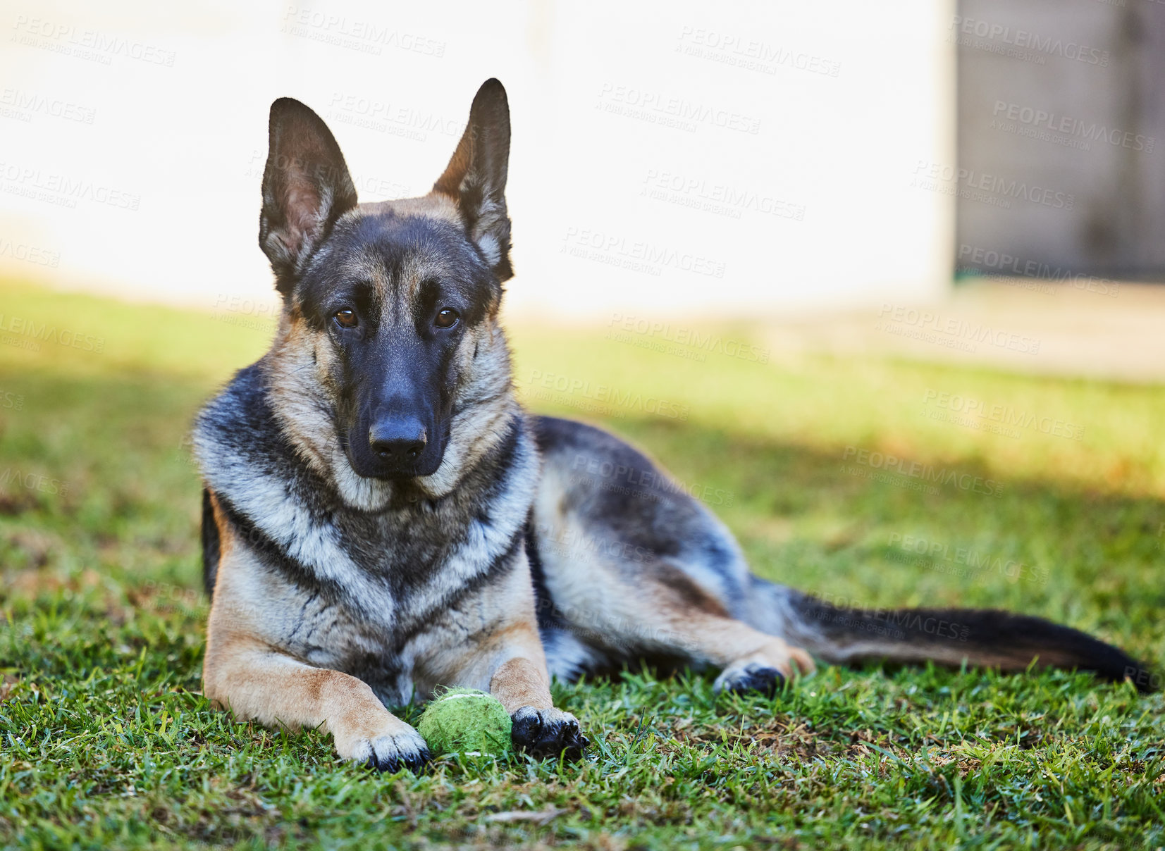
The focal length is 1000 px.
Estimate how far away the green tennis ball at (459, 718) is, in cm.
310.2
